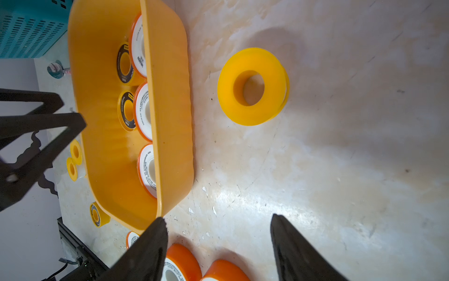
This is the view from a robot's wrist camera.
Which way, left or right, would the plain yellow spool near (253, 61) travel in the picture if someone kicked it straight at the small yellow black-faced spool near (100, 218)?
Options: right | left

left

In the picture, is moving to the small yellow black-faced spool near (100, 218) from the centre a move away from or towards the left edge?
Options: towards | away from

towards

Which statement about distance from the camera is true: the plain yellow spool near (253, 61) is nearer or the small yellow black-faced spool near (100, 218) is nearer?
Options: the plain yellow spool is nearer | the small yellow black-faced spool is nearer

the plain yellow spool is nearer

If the true camera distance of the small yellow black-faced spool near (100, 218) were mistakenly recorded as the distance of the orange spool near (223, 270), would the recorded value for the orange spool near (223, 270) be too high or too low?
Options: too high | too low

too high

Flicking between left and right images of a stereo camera here, which would appear to jump more: the orange spool near (223, 270) or the plain yellow spool near (253, 61)?
Options: the plain yellow spool | the orange spool

the plain yellow spool

